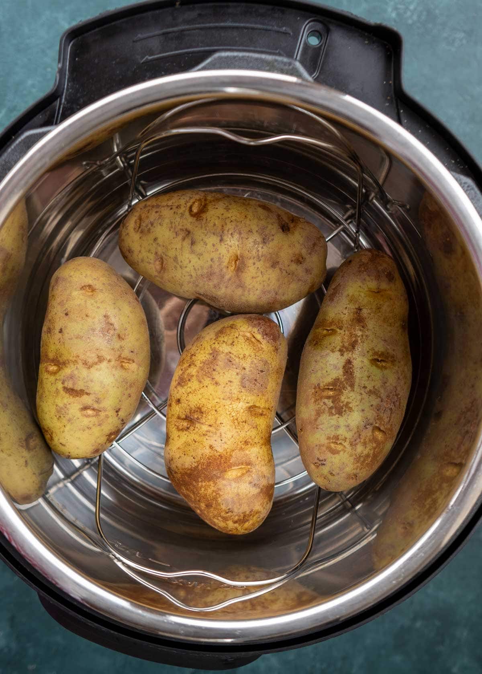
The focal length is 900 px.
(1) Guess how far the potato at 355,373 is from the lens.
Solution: 44.9 cm.
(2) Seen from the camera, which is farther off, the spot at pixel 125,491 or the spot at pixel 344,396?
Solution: The spot at pixel 125,491.
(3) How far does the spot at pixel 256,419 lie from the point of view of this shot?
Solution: 45.6 cm.
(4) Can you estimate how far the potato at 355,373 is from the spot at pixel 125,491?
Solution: 15.8 cm.
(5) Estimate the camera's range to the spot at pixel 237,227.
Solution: 45.1 cm.
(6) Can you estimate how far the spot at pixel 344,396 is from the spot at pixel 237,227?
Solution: 10.0 cm.
